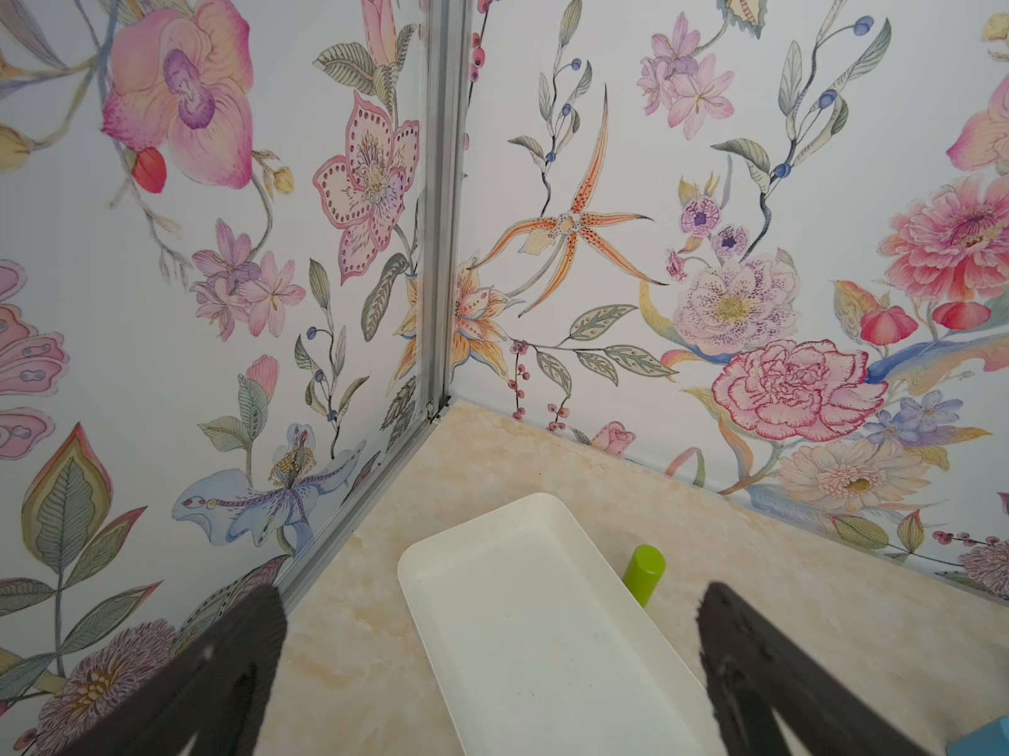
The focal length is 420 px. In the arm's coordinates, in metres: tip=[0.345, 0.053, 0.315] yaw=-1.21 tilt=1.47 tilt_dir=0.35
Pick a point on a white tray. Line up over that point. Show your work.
White tray: pixel (559, 670)
Going straight down, the gripper lands: below the picture
Error right in the picture ≈ 0.095 m
Error up in the picture ≈ 0.124 m
Picture right, in the arm's axes = (cos(yaw), sin(yaw)) = (cos(-1.21), sin(-1.21)) = (0.353, -0.936)
Picture up, in the arm's axes = (-sin(yaw), cos(yaw)) = (0.936, 0.353)
Move = error right · picture right + error up · picture up = 0.095 · (0.353, -0.936) + 0.124 · (0.936, 0.353) = (0.150, -0.045) m
New position = tip + move = (0.345, 0.053) + (0.150, -0.045) = (0.495, 0.008) m
Distance to move = √(0.150² + (-0.045)²) = 0.157 m
Lined up before the move (within 0.02 m)? 0.157 ≥ 0.02, so no
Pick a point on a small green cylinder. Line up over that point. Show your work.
Small green cylinder: pixel (647, 562)
Going straight down, the gripper lands: below the picture
Error right in the picture ≈ 0.176 m
Error up in the picture ≈ 0.190 m
Picture right, in the arm's axes = (cos(yaw), sin(yaw)) = (cos(-1.21), sin(-1.21)) = (0.353, -0.936)
Picture up, in the arm's axes = (-sin(yaw), cos(yaw)) = (0.936, 0.353)
Move = error right · picture right + error up · picture up = 0.176 · (0.353, -0.936) + 0.190 · (0.936, 0.353) = (0.240, -0.098) m
New position = tip + move = (0.345, 0.053) + (0.240, -0.098) = (0.585, -0.045) m
Distance to move = √(0.240² + (-0.098)²) = 0.259 m
Lined up before the move (within 0.02 m)? 0.259 ≥ 0.02, so no
